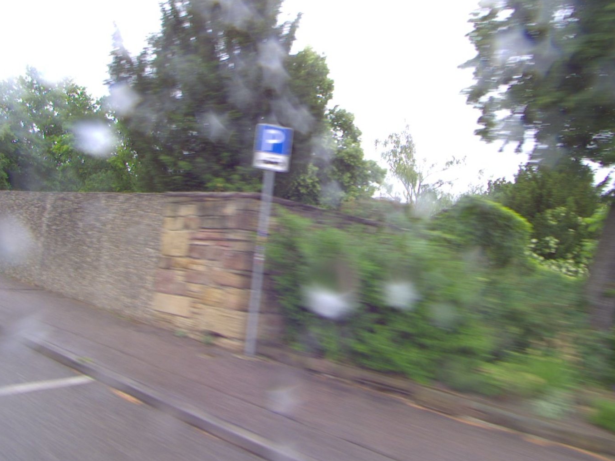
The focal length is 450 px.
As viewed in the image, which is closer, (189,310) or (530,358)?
(530,358)

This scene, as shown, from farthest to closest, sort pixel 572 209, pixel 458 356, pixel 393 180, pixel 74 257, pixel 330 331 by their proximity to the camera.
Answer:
1. pixel 393 180
2. pixel 572 209
3. pixel 74 257
4. pixel 330 331
5. pixel 458 356

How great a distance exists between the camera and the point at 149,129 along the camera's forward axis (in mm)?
9814

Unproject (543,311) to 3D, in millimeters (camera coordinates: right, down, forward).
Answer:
(3549, 1189, 6825)

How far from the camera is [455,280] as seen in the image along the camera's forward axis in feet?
20.7

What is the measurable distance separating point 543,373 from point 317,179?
717 inches

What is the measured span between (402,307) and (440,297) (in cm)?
48

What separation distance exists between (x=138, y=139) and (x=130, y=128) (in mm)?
1313

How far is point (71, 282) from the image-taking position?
9.27 meters

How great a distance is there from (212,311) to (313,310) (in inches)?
62.5

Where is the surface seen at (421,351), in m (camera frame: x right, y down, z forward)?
(1.40, 1.43, 5.47)

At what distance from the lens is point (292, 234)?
5.98m

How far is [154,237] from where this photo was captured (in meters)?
7.72

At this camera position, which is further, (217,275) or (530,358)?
(217,275)

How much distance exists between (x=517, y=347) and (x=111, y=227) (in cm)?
744

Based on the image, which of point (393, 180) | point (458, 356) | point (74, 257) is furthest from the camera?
point (393, 180)

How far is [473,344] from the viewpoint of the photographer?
5.14 meters

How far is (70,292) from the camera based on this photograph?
9190mm

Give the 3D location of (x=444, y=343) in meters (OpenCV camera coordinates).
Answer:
(1.67, 1.34, 5.49)

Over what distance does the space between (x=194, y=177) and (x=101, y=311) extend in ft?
10.3

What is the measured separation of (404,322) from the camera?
551 cm

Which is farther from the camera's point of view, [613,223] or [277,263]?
[613,223]

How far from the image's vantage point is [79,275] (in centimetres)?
911
